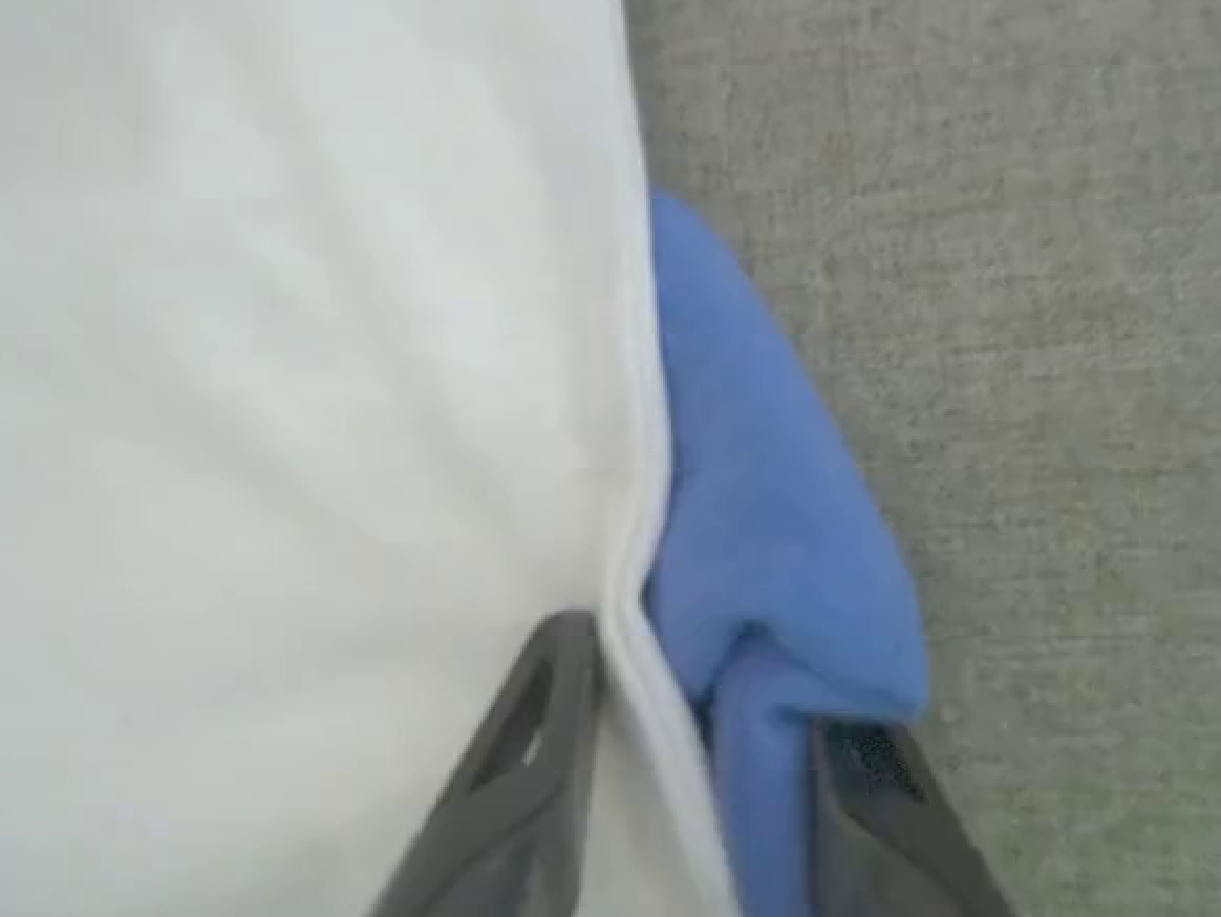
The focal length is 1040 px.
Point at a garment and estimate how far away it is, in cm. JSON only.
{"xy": [781, 596], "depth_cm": 8.9}
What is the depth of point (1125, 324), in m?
0.093
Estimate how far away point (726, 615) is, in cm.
9.1
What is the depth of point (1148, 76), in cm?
9.5
